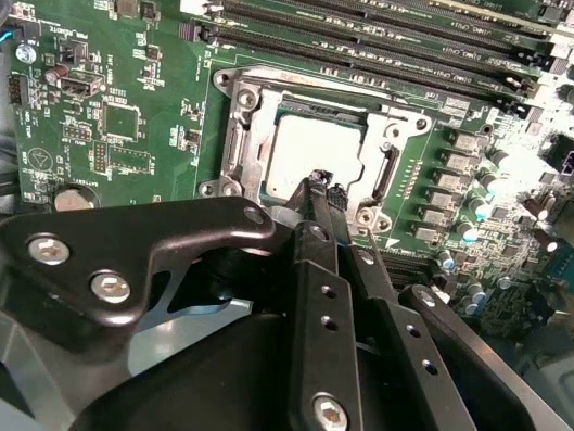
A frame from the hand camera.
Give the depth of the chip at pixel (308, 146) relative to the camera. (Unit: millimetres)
About 202 millimetres.

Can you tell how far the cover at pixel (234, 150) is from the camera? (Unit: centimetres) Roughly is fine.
About 20 centimetres.

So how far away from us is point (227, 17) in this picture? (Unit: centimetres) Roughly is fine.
About 18 centimetres.

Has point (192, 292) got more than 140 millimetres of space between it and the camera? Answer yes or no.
No.

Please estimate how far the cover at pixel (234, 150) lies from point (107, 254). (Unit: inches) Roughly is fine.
About 5 inches.

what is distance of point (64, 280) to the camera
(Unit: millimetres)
About 69 millimetres.

